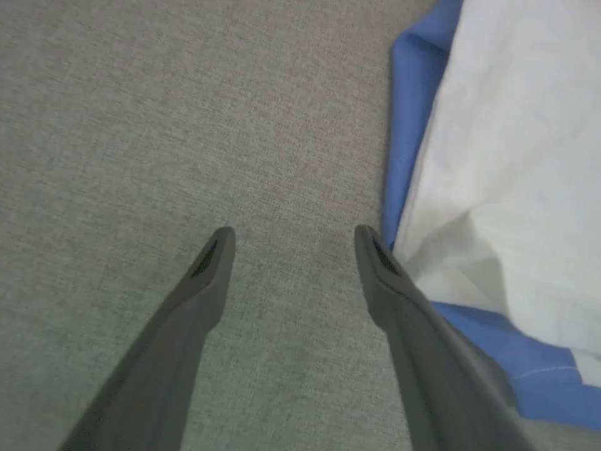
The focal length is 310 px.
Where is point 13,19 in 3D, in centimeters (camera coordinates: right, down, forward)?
(-11.9, -8.5, 11.2)

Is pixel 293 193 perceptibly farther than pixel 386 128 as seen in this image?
No

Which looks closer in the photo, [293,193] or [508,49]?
[293,193]

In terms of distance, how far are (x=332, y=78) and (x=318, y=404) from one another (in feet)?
0.487

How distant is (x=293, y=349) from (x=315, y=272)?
0.109ft

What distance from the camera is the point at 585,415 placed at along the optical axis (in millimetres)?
153

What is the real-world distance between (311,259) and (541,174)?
4.98 inches

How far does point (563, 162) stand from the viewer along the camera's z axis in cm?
16.0

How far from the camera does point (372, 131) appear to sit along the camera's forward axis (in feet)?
0.489

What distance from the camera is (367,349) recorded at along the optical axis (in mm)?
143

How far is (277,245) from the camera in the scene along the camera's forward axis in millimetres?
126

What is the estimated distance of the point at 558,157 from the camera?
16.1 cm

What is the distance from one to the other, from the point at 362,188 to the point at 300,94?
5.1cm

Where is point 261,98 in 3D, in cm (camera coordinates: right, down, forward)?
(-1.7, -5.6, 13.2)

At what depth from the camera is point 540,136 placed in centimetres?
16.1

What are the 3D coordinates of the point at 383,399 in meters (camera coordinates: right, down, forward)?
(0.038, 0.080, 0.145)

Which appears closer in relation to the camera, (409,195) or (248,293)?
(248,293)

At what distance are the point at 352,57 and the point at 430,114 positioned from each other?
49mm

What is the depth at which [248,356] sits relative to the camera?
12.6 cm

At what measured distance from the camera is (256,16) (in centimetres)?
14.6

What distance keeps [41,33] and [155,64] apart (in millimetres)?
46
